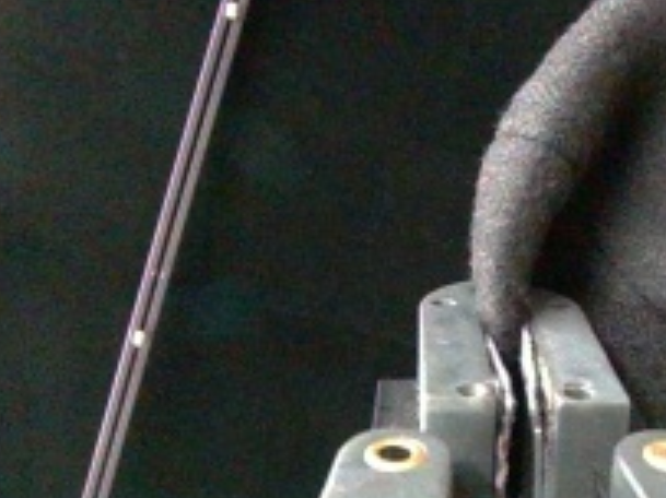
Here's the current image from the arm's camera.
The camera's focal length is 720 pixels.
> Can you tell how far point 50,129 is from the camera?
1) 60.9 cm 2) 32.7 cm 3) 113.3 cm
3
> depth from camera for point 113,489
1) 266.8 cm 2) 179.0 cm 3) 397.7 cm 4) 120.1 cm
4
> Depth estimate for point 401,145, please.
1) 207.4 cm 2) 122.4 cm 3) 42.7 cm 4) 72.3 cm
2
> What is the Euclidean distance between point 21,217 and point 96,427?
1) 34.6 cm 2) 18.0 cm
1
> How far does point 21,217 lie from the point of view of this shot?
1) 530.9 cm 2) 113.8 cm 3) 245.8 cm 4) 52.7 cm
2
> What distance is there between point 365,54 and point 113,489?
1) 166.1 cm 2) 82.8 cm
2
> I want to know how far point 365,54 is from the camera.
1) 518.5 cm 2) 57.9 cm 3) 249.7 cm 4) 120.2 cm
4
> i need the depth for point 172,204
1) 38.5 cm 2) 22.3 cm 3) 66.7 cm 4) 115.4 cm
4
